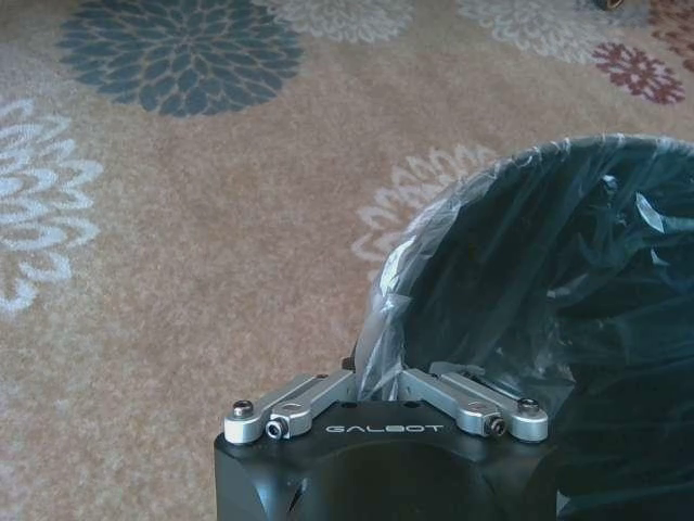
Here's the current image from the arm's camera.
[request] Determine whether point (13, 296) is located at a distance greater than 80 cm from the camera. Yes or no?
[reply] No
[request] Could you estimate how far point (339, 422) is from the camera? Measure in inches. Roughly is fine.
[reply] 5
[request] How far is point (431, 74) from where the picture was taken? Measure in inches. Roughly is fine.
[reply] 31
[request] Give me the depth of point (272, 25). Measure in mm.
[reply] 770
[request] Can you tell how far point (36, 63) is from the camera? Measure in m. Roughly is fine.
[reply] 0.61
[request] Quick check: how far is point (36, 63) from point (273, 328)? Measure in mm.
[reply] 538
